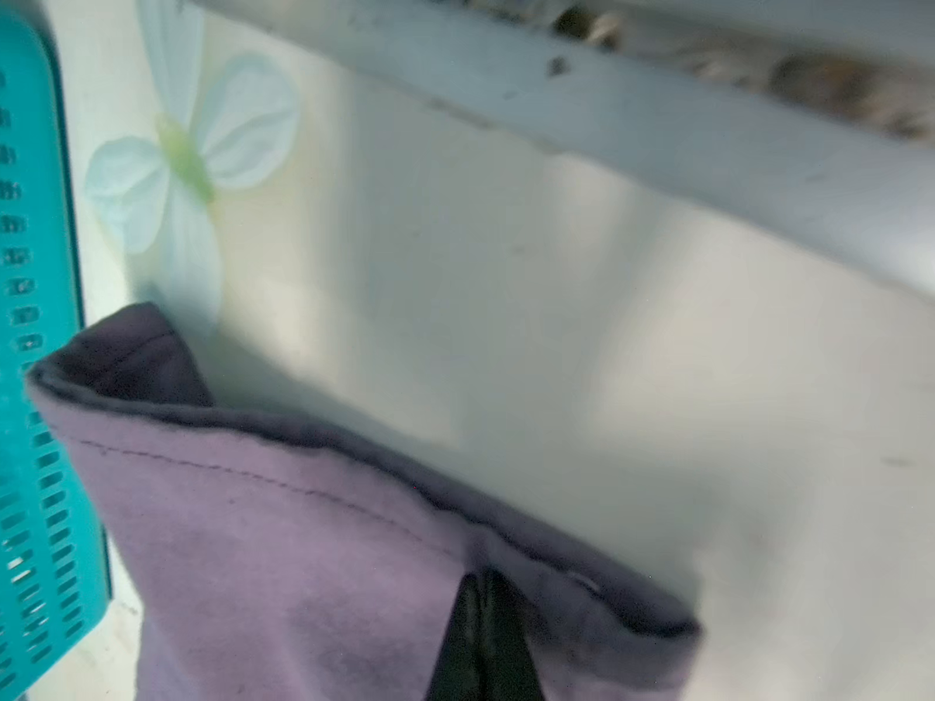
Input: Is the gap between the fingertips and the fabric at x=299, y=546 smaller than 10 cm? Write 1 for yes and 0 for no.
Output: 1
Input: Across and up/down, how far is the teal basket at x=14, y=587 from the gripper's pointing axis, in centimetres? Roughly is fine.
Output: left by 20 and down by 7
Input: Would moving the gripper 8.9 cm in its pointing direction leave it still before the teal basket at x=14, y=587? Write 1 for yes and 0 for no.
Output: 0
